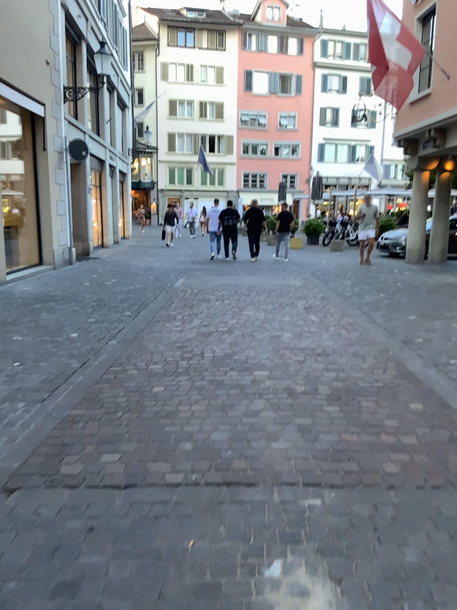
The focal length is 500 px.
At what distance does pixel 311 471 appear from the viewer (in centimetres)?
250

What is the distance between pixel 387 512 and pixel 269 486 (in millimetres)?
537

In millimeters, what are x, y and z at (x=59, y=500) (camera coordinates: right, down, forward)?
(-754, 906, 2262)

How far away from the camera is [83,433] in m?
2.98

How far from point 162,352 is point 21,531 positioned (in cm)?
271

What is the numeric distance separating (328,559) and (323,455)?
34.1 inches

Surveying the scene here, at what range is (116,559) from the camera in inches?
72.8

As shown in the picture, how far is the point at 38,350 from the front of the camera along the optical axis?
471 centimetres

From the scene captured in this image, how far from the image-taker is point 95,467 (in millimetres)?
2568

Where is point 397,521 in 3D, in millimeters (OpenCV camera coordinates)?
(703, 924, 2084)

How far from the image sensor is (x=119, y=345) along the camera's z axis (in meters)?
4.99

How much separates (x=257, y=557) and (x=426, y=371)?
2.83m

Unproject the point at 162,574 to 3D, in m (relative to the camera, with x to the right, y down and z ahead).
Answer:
(-0.23, 0.97, 1.77)

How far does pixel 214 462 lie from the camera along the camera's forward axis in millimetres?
2598

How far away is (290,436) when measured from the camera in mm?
2904

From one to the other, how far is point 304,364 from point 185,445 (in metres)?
1.76

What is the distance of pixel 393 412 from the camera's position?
3285mm
